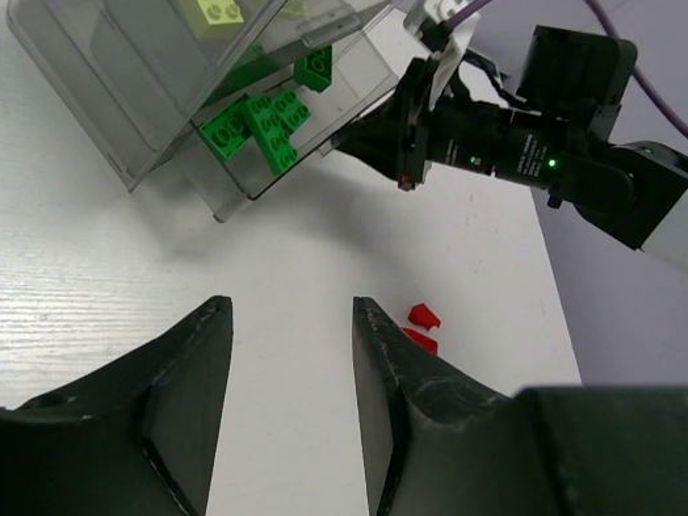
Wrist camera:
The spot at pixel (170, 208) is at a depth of 0.422 meters.
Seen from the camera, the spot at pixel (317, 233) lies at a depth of 0.519 meters.
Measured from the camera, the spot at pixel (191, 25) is 0.275 meters away.
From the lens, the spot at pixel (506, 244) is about 0.736 meters away.
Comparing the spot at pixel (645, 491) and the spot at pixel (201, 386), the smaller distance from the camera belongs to the spot at pixel (645, 491).
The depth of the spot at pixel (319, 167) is 0.549 meters.
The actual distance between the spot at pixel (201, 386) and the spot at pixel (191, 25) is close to 0.235 meters.
